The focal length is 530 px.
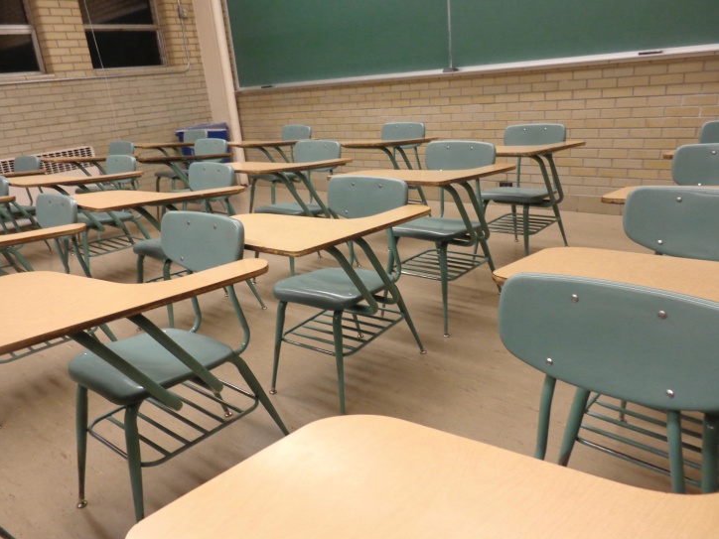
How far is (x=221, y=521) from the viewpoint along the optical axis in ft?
1.86

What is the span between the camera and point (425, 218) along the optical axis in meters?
2.96

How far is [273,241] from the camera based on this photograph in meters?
1.80

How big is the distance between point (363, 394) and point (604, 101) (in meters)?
3.42

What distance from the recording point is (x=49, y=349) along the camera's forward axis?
283 cm

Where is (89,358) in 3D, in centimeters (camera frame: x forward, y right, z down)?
(162, -82, 27)

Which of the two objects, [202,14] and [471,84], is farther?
[202,14]

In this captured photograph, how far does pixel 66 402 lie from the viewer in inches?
91.5

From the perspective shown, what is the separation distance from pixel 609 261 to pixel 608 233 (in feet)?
9.57

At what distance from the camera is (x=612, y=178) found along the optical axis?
176 inches

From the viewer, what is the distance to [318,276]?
7.37 ft

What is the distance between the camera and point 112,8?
259 inches

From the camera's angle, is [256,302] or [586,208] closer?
[256,302]

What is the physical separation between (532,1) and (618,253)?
12.2ft

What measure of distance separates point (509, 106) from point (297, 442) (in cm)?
466

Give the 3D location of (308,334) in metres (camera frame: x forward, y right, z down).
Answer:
(2.71, -0.26, 0.33)

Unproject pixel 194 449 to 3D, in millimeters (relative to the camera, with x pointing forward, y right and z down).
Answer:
(1928, -597, 649)

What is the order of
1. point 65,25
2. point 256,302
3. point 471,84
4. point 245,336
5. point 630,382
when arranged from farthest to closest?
point 65,25, point 471,84, point 256,302, point 245,336, point 630,382

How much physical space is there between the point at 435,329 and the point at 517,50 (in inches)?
118

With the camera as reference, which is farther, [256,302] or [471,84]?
[471,84]

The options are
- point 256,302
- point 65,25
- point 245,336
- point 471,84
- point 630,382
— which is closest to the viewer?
point 630,382

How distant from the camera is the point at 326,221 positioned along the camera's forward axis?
80.0 inches

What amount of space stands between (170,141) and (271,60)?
70.0 inches
